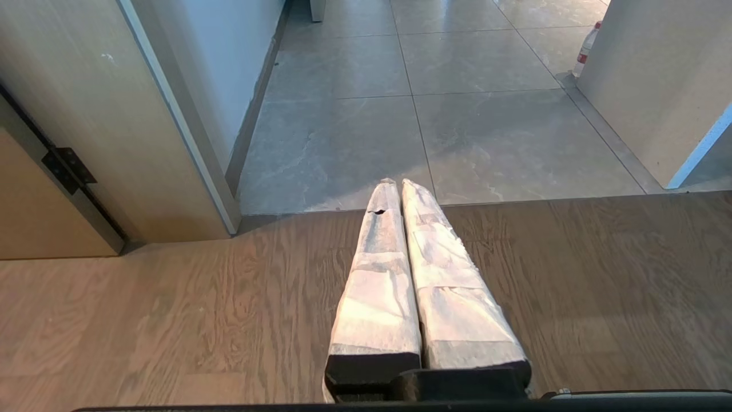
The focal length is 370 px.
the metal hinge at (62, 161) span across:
6.1 cm
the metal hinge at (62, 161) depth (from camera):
77.9 cm
